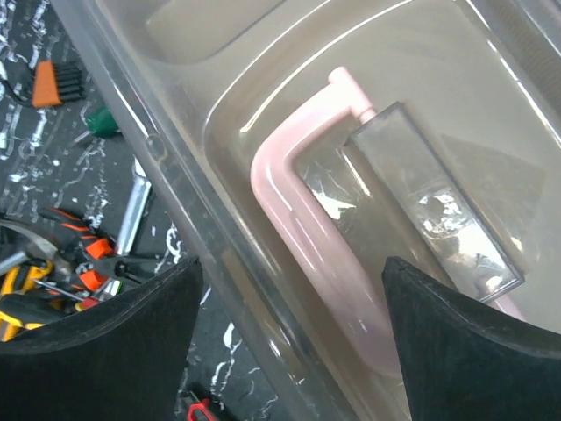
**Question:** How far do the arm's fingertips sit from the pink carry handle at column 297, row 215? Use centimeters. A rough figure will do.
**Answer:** ~2 cm

